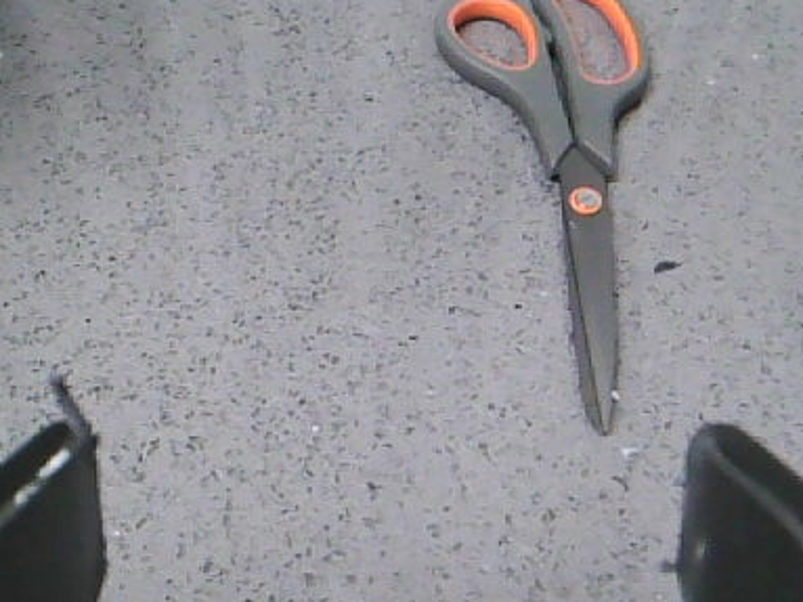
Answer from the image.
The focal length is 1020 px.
The fingertips would draw even with the scissors after a forward move of 10 inches.
From the hand's current position, the scissors are to the right.
